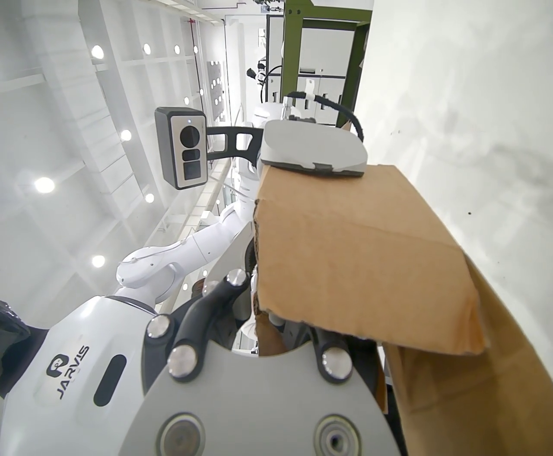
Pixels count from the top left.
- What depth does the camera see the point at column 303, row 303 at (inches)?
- Roughly 2.5 in.
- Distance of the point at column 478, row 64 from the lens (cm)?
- Roughly 17.4 cm.
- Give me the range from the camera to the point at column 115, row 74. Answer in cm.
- Roughly 339.5 cm.
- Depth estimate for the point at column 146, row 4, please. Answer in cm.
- Roughly 361.2 cm.
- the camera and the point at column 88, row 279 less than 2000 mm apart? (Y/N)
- N.
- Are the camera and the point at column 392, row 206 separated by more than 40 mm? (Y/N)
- Y.
